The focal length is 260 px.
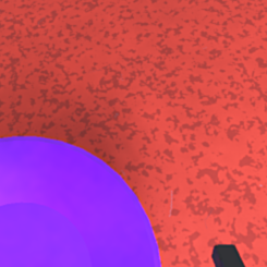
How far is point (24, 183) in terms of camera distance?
158 millimetres

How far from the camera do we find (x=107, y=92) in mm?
212

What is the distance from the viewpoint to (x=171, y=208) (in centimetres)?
15.6

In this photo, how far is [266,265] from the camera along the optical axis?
0.447 ft

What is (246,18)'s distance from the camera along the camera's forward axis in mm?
257

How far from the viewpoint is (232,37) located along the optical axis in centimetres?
24.3

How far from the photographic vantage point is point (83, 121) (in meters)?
0.196

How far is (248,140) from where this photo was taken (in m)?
0.183

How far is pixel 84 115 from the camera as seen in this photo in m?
0.199
